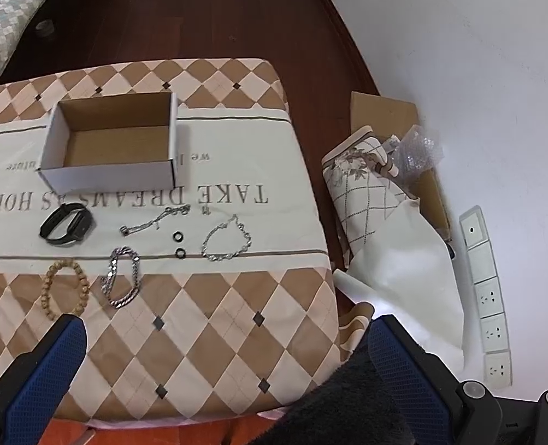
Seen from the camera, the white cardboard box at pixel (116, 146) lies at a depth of 45.2 cm.
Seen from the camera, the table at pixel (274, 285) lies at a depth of 42.1 cm.
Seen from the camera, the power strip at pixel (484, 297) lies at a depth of 70.2 cm.
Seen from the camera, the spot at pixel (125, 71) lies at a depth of 51.7 cm.
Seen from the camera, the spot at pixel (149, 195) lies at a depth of 43.5 cm.
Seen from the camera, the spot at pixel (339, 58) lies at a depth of 135.4 cm.
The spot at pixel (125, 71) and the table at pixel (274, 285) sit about 44.9 cm from each other.
